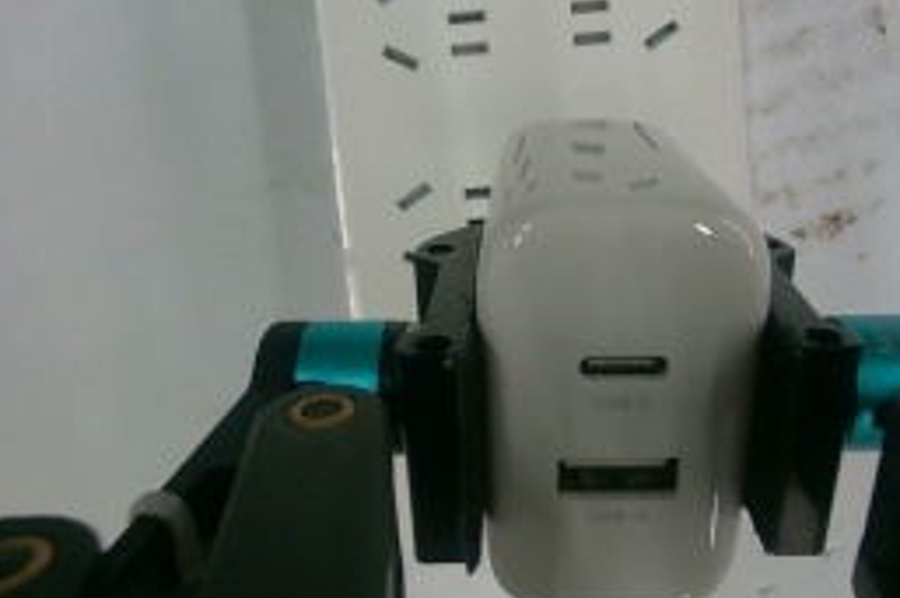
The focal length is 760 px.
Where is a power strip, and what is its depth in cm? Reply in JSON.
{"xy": [506, 19], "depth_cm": 15.5}
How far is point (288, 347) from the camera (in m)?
0.076
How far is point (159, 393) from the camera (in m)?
0.196
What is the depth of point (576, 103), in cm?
15.7
